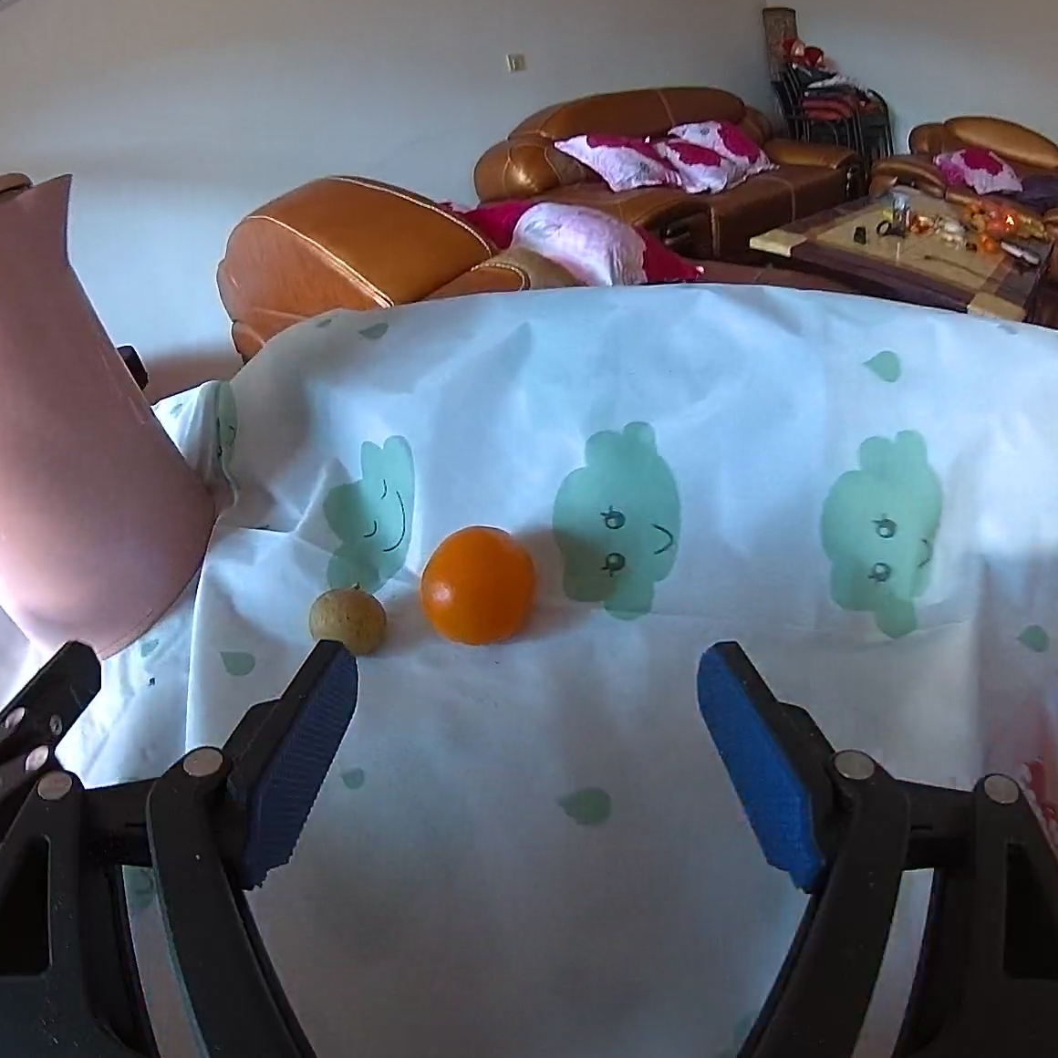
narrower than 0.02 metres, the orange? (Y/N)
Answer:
N
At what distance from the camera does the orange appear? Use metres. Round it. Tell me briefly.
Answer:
The orange sits about 0.17 metres away.
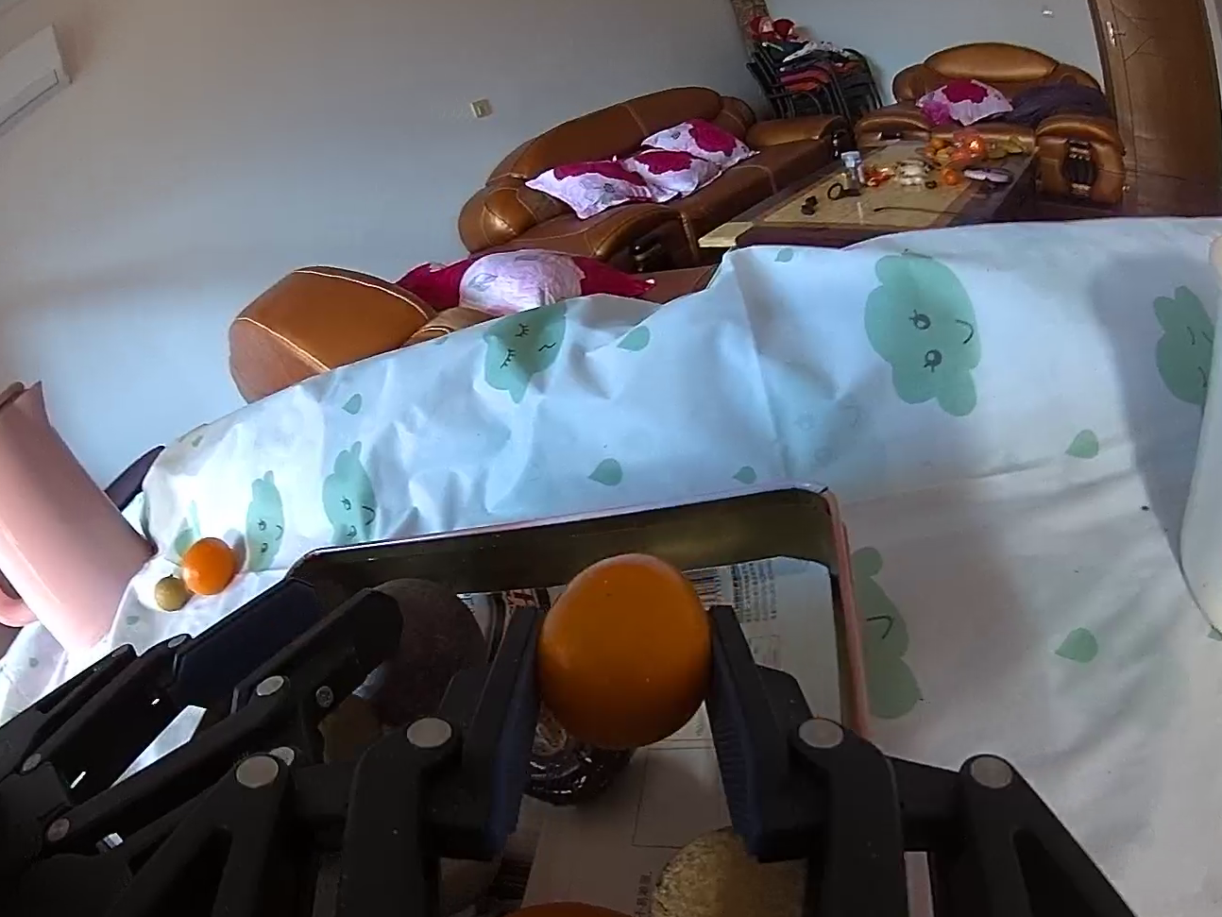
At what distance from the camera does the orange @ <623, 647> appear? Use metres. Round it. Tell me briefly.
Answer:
The orange @ <623, 647> sits about 0.10 metres away.
